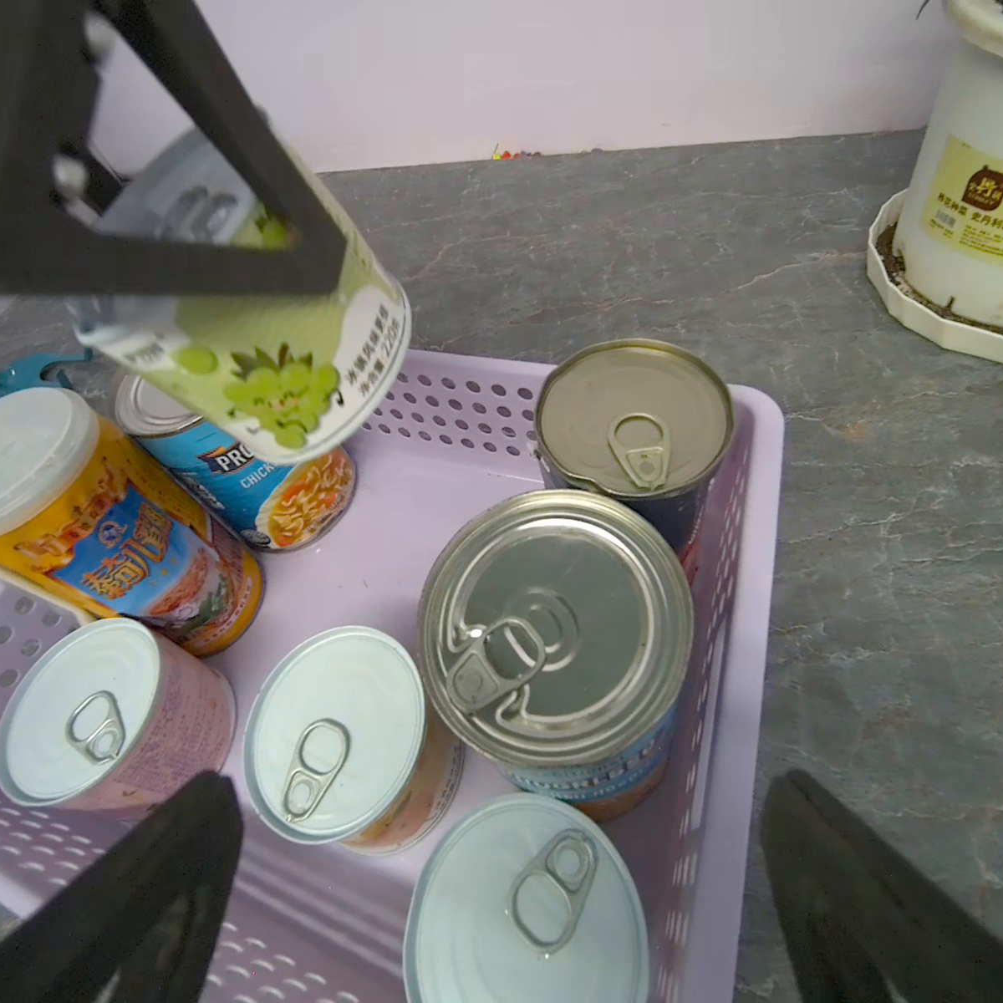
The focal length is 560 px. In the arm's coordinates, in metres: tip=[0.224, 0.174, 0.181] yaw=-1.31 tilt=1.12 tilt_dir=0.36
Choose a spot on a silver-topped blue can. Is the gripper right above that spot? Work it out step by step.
Silver-topped blue can: pixel (557, 642)
Spot straight below the gripper: (565, 871)
Gap right in the picture ≈ 0.006 m
Gap up in the picture ≈ 0.051 m
Picture right, in the arm's axes = (cos(yaw), sin(yaw)) = (cos(-1.31), sin(-1.31)) = (0.258, -0.966)
Picture up, in the arm's axes = (-sin(yaw), cos(yaw)) = (0.966, 0.258)
Move = gap right × picture right + gap up × picture up = 0.006 × (0.258, -0.966) + 0.051 × (0.966, 0.258) = (0.051, 0.007) m
New position = tip + move = (0.224, 0.174) + (0.051, 0.007) = (0.275, 0.181) m
Distance to move = √(0.051² + 0.007²) = 0.051 m
Lined up (within 0.02 m)? 0.051 ≥ 0.02, so no
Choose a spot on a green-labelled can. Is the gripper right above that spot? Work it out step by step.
Green-labelled can: pixel (277, 365)
Spot straight below the gripper: (565, 871)
Gap right in the picture ≈ -0.052 m
Gap up in the picture ≈ 0.089 m
Picture right, in the arm's axes = (cos(yaw), sin(yaw)) = (cos(-1.31), sin(-1.31)) = (0.258, -0.966)
Picture up, in the arm's axes = (-sin(yaw), cos(yaw)) = (0.966, 0.258)
Move = gap right × picture right + gap up × picture up = -0.052 × (0.258, -0.966) + 0.089 × (0.966, 0.258) = (0.073, 0.073) m
New position = tip + move = (0.224, 0.174) + (0.073, 0.073) = (0.297, 0.247) m
Distance to move = √(0.073² + 0.073²) = 0.103 m
Lined up (within 0.02 m)? 0.103 ≥ 0.02, so no
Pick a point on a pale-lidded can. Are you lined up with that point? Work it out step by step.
Pale-lidded can: pixel (521, 893)
Spot straight below the gripper: (565, 871)
Gap right in the picture ≈ -0.014 m
Gap up in the picture ≈ -0.006 m
Picture right, in the arm's axes = (cos(yaw), sin(yaw)) = (cos(-1.31), sin(-1.31)) = (0.258, -0.966)
Picture up, in the arm's axes = (-sin(yaw), cos(yaw)) = (0.966, 0.258)
Move = gap right × picture right + gap up × picture up = -0.014 × (0.258, -0.966) + (-0.006) × (0.966, 0.258) = (-0.009, 0.012) m
New position = tip + move = (0.224, 0.174) + (-0.009, 0.012) = (0.215, 0.186) m
Distance to move = √((-0.009)² + 0.012²) = 0.015 m
Lined up (within 0.02 m)? 0.015 < 0.02, so yes
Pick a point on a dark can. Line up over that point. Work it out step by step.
Dark can: pixel (635, 425)
Spot straight below the gripper: (565, 871)
Gap right in the picture ≈ 0.041 m
Gap up in the picture ≈ 0.129 m
Picture right, in the arm's axes = (cos(yaw), sin(yaw)) = (cos(-1.31), sin(-1.31)) = (0.258, -0.966)
Picture up, in the arm's axes = (-sin(yaw), cos(yaw)) = (0.966, 0.258)
Move = gap right × picture right + gap up × picture up = 0.041 × (0.258, -0.966) + 0.129 × (0.966, 0.258) = (0.135, -0.006) m
New position = tip + move = (0.224, 0.174) + (0.135, -0.006) = (0.359, 0.168) m
Distance to move = √(0.135² + (-0.006)²) = 0.135 m
Already lined up (within 0.02 m)? 0.135 ≥ 0.02, so no
